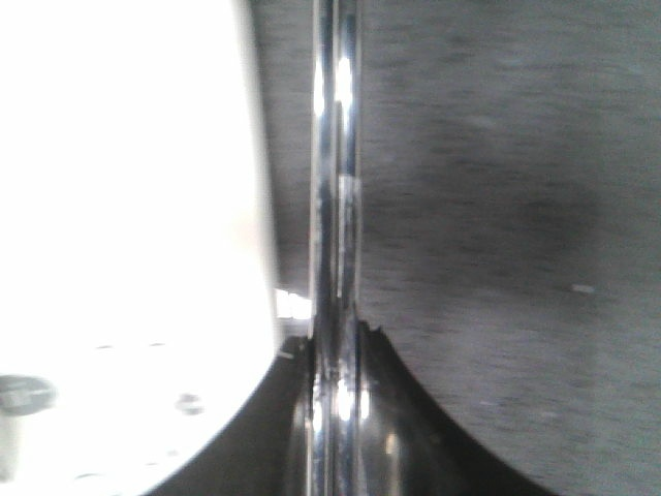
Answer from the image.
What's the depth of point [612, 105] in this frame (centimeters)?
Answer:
20.2cm.
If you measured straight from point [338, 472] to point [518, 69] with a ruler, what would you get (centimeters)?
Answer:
16.3cm.
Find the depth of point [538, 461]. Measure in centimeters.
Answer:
21.9cm.
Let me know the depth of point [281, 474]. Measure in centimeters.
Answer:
6.6cm.
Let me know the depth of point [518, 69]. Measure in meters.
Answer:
0.201m.
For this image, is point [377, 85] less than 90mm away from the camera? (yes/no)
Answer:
No.
